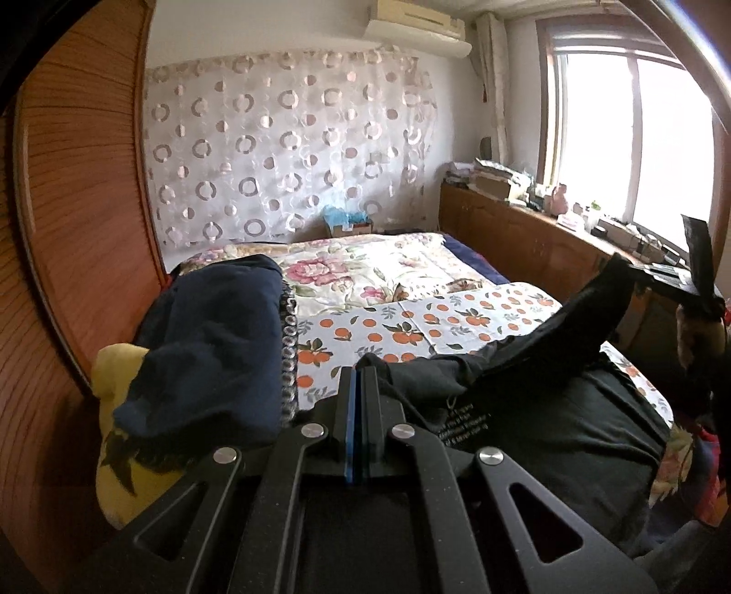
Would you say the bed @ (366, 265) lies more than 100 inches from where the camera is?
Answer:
no
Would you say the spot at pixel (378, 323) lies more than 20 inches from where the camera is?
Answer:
no
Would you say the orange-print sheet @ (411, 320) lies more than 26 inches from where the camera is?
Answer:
no
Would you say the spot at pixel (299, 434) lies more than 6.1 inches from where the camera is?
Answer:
no
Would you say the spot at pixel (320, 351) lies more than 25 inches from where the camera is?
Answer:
no
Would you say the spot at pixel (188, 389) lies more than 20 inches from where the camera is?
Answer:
no
